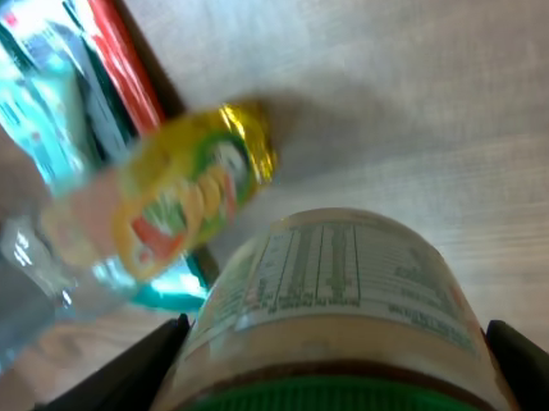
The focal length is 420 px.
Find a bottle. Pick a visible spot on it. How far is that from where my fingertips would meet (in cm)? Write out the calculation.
Where the fingertips would meet: at (336, 340), depth ≈ 9.5 cm
Bottle: at (87, 247), depth ≈ 15.6 cm
Ahead = object depth - fingertip depth = 15.6 - 9.5 = 6.1 cm
Right of the fingertips ≈ -9.5 cm
Down from the fingertips ≈ -1.2 cm
Straight-line distance = √(ahead² + right² + down²) = √(6.1² + (-9.5)² + (-1.2)²) = 11.4 cm
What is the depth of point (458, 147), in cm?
20.4
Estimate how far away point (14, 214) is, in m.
0.443
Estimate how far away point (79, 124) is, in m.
0.277
